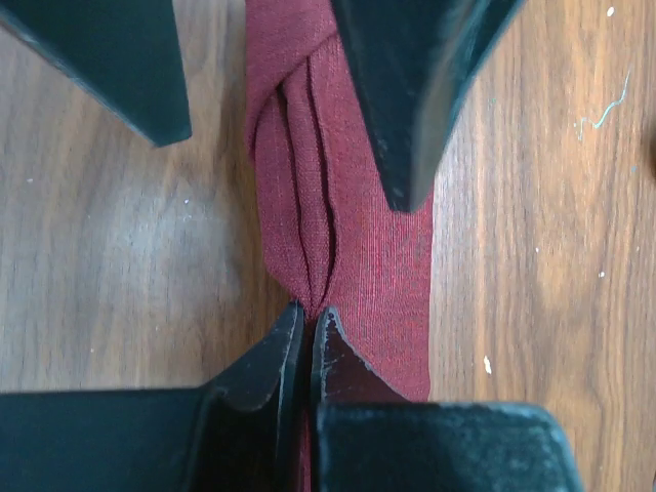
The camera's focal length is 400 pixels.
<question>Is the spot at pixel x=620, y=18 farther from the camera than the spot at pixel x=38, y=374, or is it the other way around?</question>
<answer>The spot at pixel x=620, y=18</answer>
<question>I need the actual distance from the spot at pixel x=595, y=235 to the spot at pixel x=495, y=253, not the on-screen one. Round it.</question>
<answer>Around 3 inches</answer>
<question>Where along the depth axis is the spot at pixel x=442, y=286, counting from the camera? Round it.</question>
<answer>Around 8 inches</answer>
